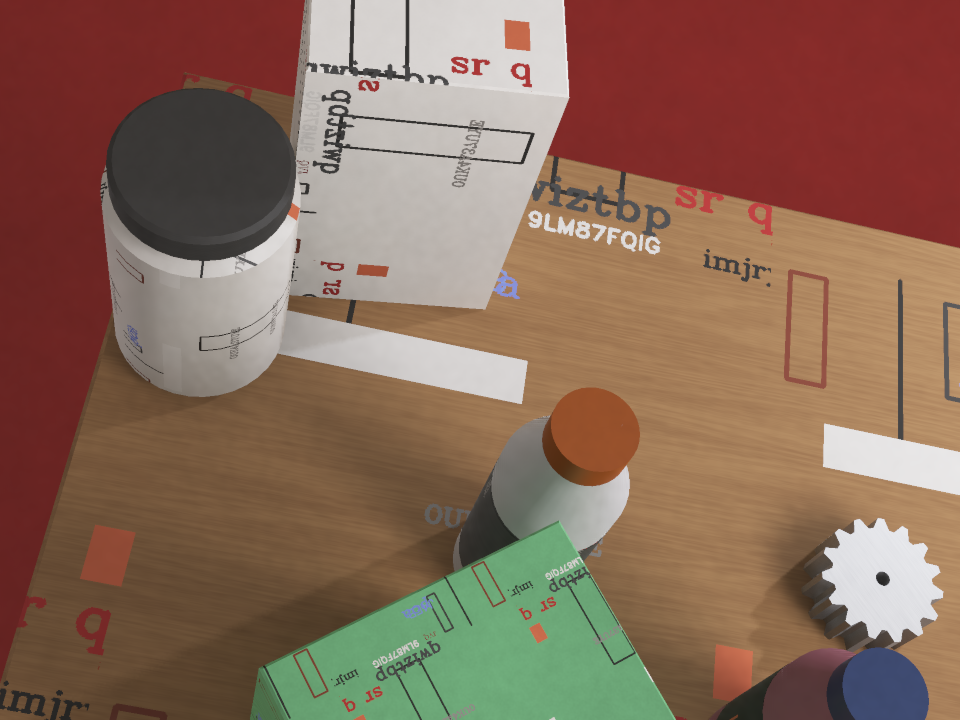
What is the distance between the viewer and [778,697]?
486 mm

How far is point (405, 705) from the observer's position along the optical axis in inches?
15.05

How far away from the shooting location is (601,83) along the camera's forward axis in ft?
5.173

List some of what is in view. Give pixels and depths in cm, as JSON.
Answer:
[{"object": "jar", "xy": [200, 239], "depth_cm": 47.4}, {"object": "gear", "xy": [872, 586], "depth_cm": 57.9}]

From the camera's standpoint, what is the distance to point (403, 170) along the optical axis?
0.527 meters

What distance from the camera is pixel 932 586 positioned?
1.916ft

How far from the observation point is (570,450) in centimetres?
45.0

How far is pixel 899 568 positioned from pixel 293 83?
3.482 ft

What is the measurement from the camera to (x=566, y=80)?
49.1 cm

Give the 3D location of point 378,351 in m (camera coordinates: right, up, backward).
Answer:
(-0.044, 0.004, -0.610)

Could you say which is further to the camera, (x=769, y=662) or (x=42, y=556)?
(x=769, y=662)

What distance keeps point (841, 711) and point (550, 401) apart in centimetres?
20.5

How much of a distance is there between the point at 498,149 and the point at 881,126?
47.92 inches

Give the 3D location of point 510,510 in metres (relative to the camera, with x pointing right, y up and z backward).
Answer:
(0.011, -0.052, -0.484)

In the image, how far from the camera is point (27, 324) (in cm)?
132.1

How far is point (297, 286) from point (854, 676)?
286mm

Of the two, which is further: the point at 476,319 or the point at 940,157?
the point at 940,157

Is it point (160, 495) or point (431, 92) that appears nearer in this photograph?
point (431, 92)
